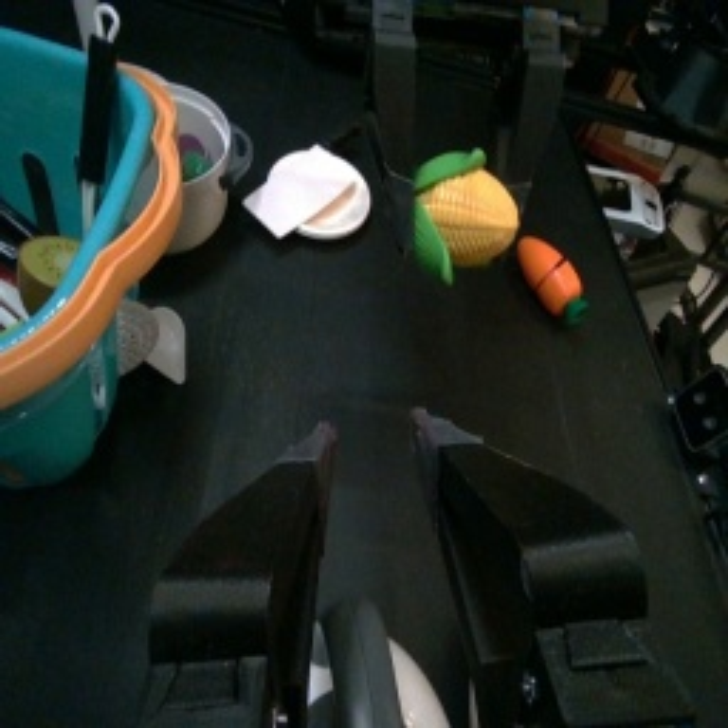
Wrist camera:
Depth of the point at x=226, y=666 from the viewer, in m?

approx. 0.069 meters

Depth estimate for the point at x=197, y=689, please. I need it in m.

approx. 0.067 meters

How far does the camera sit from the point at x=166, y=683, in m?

approx. 0.068 meters

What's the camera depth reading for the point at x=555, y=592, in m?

approx. 0.072 meters

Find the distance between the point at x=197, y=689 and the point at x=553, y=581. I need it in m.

approx. 0.057 meters

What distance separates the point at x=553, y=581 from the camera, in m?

approx. 0.072 meters

